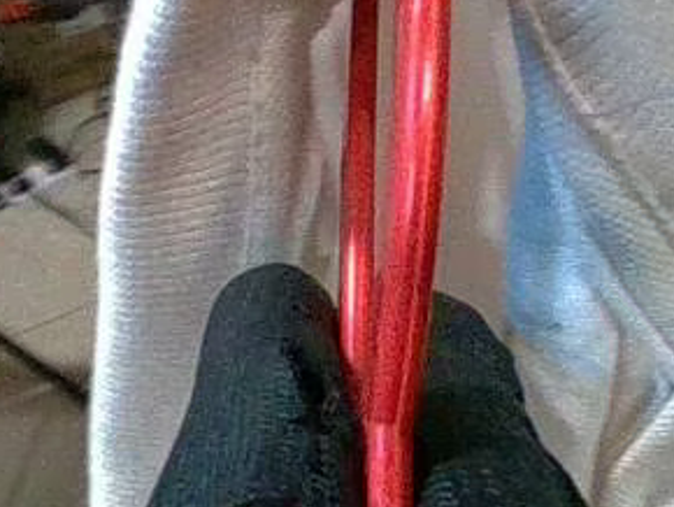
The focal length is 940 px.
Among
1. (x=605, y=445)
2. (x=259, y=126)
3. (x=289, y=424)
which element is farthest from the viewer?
(x=605, y=445)

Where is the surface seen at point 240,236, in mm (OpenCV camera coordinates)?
(-11, -2, 104)

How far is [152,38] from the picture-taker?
0.290ft

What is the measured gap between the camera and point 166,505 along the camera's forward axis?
0.064 meters

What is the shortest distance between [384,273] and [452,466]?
1.4 cm

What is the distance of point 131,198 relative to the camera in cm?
9.8

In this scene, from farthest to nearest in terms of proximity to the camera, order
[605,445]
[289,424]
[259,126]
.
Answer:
[605,445], [259,126], [289,424]

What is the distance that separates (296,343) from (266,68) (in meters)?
0.034

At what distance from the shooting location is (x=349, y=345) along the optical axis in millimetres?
74

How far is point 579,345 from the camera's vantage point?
13.3 centimetres

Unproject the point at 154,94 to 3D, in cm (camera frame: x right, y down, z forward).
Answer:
(-1.8, -1.6, 9.2)

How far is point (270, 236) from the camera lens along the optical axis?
105mm

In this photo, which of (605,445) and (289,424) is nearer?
(289,424)

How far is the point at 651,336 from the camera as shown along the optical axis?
128 mm

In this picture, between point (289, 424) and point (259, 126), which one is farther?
point (259, 126)

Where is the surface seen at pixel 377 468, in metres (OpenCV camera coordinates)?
(0.003, 0.015, 0.066)

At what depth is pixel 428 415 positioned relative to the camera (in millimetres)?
72

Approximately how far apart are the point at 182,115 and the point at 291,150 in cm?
1.3

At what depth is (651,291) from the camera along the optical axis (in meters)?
0.122
